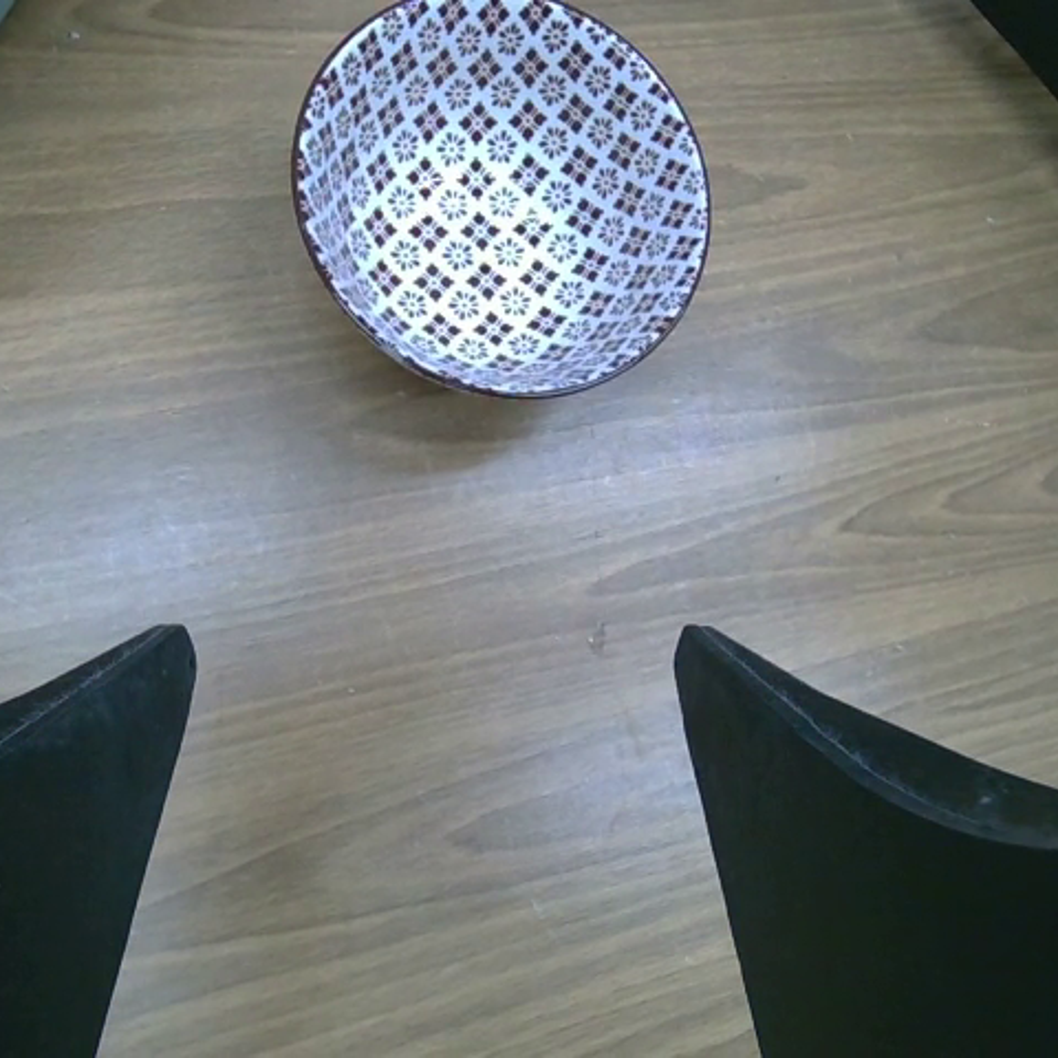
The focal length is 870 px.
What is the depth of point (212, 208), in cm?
27.6
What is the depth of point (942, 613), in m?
0.316
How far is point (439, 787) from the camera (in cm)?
27.3
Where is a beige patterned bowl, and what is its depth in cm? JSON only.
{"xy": [499, 177], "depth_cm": 28.1}
